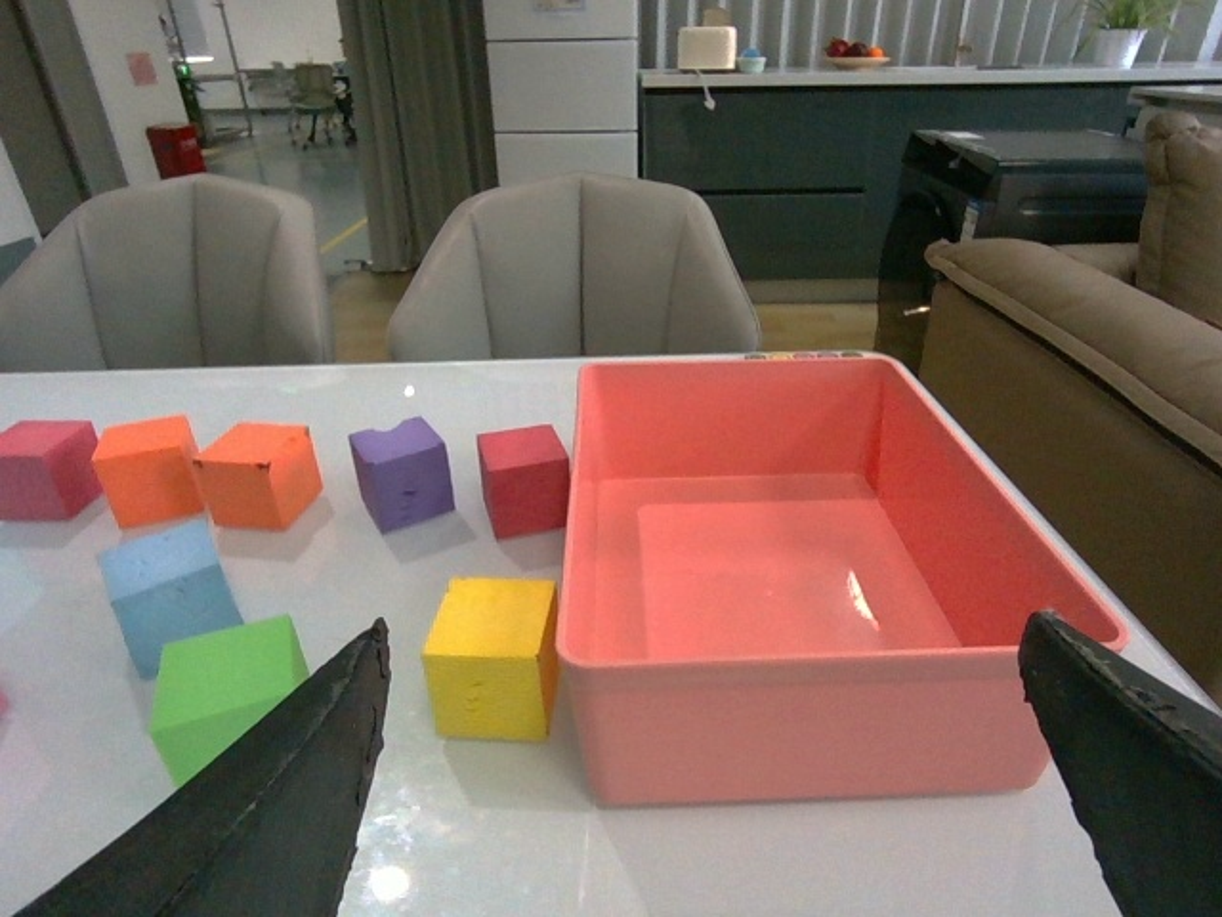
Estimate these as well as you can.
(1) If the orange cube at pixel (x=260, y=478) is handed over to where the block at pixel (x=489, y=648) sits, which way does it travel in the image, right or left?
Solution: right
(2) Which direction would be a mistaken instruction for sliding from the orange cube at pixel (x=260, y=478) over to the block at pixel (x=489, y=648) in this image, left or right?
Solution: left
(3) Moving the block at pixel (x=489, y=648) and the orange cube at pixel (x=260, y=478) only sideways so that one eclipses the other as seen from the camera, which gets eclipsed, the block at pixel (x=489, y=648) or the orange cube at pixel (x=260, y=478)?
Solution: the orange cube
